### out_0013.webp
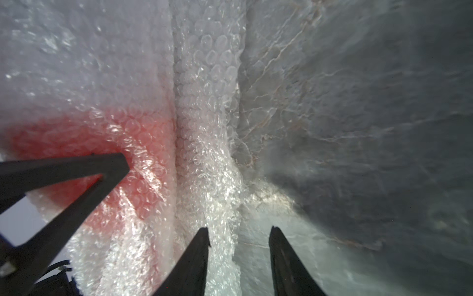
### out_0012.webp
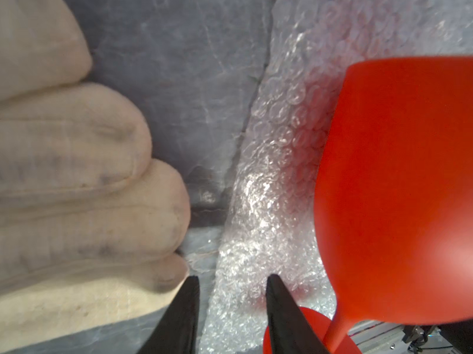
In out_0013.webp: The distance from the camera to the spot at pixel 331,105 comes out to 8.7 cm.
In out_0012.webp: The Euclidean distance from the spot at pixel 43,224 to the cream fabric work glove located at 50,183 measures 1.5 cm.
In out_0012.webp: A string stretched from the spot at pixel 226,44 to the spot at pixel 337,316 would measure 14.1 cm.
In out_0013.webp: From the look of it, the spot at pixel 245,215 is 13.1 cm from the camera.
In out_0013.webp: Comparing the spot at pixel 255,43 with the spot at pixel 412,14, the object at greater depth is the spot at pixel 255,43.
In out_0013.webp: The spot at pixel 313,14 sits 8.5 cm from the camera.
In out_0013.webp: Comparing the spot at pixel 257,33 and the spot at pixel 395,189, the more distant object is the spot at pixel 257,33.
